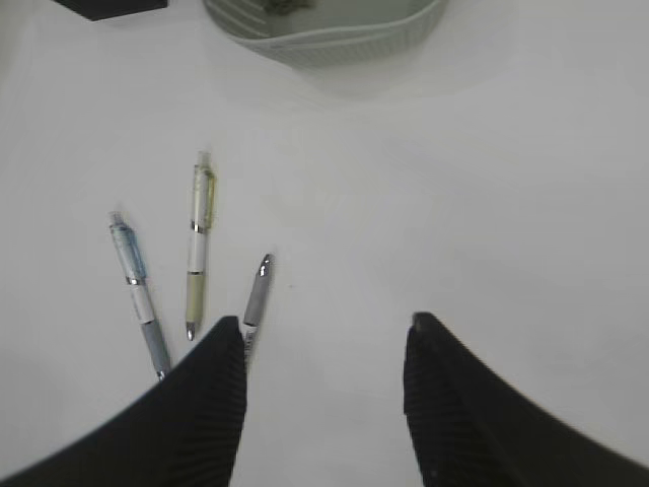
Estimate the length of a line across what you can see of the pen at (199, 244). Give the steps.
True size ≈ 14.8 cm
Edge pixels: (193, 339), (206, 152)
Apparent size = √((206 - 193)² + (339 - 152)²) = 187 px
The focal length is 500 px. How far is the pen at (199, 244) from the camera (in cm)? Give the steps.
Distance = focal length × true size / apparent size = 500 × 14.8 / 187 = 39.6 cm
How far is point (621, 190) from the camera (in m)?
0.327
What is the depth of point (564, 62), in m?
0.333
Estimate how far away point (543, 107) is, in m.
0.336
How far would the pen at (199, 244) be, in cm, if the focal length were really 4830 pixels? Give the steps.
Distance = focal length × true size / apparent size = 4830 × 14.8 / 187 = 382.3 cm
